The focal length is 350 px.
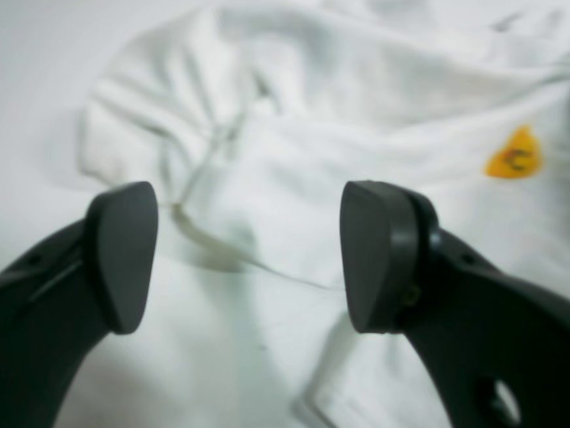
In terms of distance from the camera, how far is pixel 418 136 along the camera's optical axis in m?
0.206

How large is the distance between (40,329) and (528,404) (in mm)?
91

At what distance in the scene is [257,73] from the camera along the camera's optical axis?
0.208 meters

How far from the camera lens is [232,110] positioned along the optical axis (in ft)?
0.669

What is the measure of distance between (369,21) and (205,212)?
0.139m

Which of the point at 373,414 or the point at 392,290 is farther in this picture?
the point at 373,414

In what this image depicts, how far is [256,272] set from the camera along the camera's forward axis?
0.199 meters

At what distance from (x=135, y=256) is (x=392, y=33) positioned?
0.590 ft

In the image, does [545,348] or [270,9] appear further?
[270,9]

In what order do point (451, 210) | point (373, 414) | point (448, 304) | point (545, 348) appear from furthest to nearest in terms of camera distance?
1. point (451, 210)
2. point (373, 414)
3. point (448, 304)
4. point (545, 348)

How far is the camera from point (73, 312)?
0.247 ft

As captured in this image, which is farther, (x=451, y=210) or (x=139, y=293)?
(x=451, y=210)

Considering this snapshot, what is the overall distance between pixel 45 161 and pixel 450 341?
27.6 centimetres

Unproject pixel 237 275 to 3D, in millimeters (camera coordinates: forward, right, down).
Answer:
(197, -27, 35)

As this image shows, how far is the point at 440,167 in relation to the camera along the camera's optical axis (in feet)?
0.734

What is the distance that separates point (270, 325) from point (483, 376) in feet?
0.401

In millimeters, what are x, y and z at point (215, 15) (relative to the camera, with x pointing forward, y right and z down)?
(204, -40, -113)

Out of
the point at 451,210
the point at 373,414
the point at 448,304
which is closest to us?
the point at 448,304

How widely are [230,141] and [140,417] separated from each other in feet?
0.470

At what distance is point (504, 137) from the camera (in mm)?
223

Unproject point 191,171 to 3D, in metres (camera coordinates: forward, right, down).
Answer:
(0.205, -0.055, -0.025)

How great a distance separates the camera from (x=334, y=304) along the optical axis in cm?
18.6

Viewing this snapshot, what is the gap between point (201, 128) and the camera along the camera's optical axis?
0.690 ft
